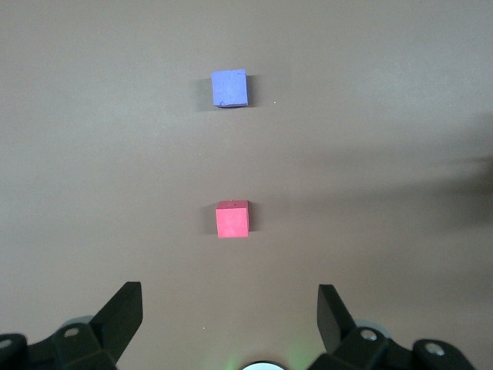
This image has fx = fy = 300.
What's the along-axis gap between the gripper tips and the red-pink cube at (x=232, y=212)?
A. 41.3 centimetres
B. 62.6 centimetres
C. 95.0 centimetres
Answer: A. 41.3 centimetres
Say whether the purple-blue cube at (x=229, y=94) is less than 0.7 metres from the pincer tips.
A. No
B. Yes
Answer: B. Yes
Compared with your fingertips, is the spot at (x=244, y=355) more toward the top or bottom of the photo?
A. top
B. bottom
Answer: B. bottom
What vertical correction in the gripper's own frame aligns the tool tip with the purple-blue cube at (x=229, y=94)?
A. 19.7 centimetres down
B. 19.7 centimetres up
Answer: B. 19.7 centimetres up
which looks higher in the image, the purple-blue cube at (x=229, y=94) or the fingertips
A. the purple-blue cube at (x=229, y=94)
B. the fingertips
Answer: A. the purple-blue cube at (x=229, y=94)
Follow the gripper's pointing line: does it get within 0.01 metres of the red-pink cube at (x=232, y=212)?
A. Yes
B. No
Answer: B. No
